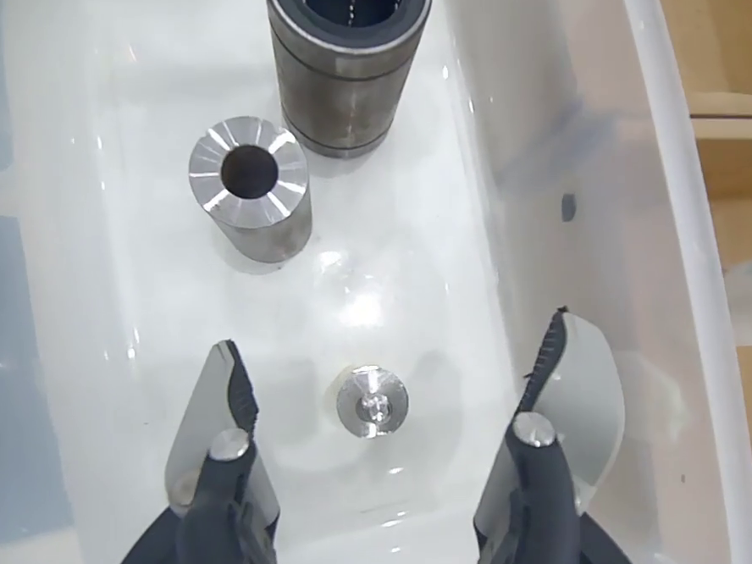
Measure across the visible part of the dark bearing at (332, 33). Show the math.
Real size ~ 4.8 cm
Edge pixels: (272, 40), (425, 23)
Size in pixels = sqrt((425 - 272)**2 + (40 - 23)**2) = 154 px
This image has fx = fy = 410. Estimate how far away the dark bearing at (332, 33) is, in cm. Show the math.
Distance from the camera = focal length * real size / size in pixels = 410 * 4.8 / 154 = 12.8 cm
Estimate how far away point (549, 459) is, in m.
0.081
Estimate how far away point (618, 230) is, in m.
0.125
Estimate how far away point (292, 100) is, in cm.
15.3
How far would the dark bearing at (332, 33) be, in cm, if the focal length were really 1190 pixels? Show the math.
Distance from the camera = focal length * real size / size in pixels = 1190 * 4.8 / 154 = 37.1 cm
